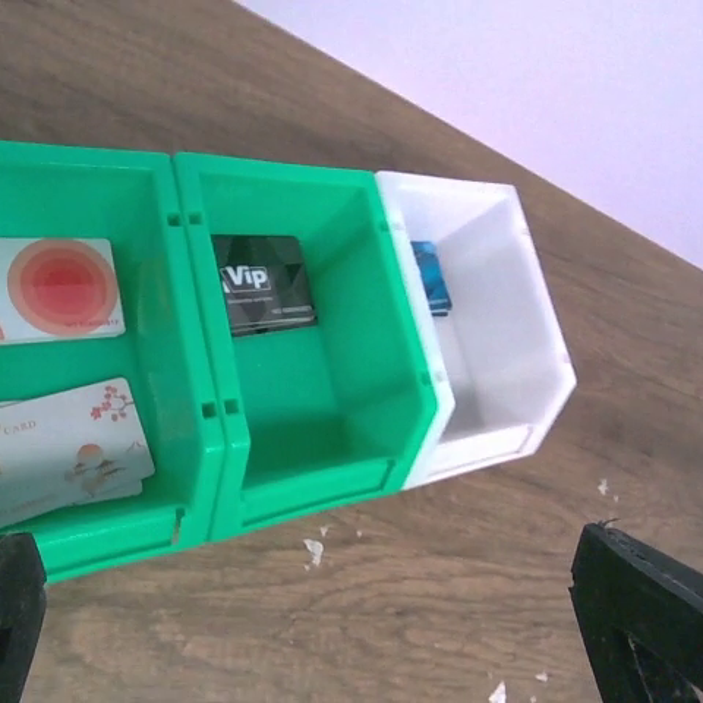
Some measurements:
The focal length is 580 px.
The TCP must translate sideways to align with the green tray at pixel (325, 406), by 0.012 m right.
Ignoring sideways offset, the green tray at pixel (325, 406) is ahead of the fingertips along the approach axis by 0.242 m.
